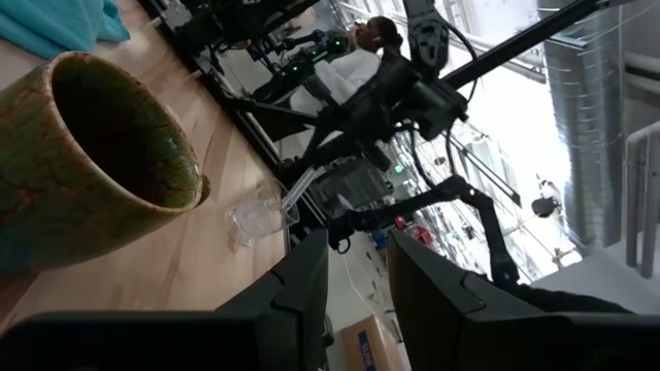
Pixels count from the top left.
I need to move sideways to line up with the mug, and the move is one hundred twelve millimetres to the left.
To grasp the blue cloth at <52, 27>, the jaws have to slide left.
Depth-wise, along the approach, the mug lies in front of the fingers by forty-two millimetres.
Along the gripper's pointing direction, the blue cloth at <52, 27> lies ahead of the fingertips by two hundred fifty-two millimetres.
